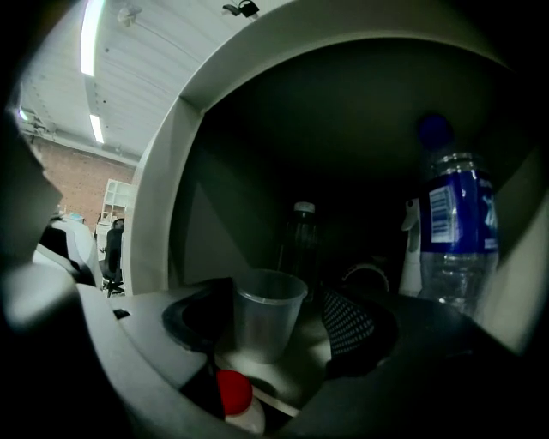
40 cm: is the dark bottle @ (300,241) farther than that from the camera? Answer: No
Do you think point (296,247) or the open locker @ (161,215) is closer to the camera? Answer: The open locker @ (161,215) is the nearer one.
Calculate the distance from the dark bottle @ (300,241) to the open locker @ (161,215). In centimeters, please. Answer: Around 19.1 cm.
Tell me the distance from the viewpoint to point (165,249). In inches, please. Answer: About 2.7 in.
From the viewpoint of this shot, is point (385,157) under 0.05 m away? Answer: No
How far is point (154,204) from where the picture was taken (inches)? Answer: I'd say 2.5 in.
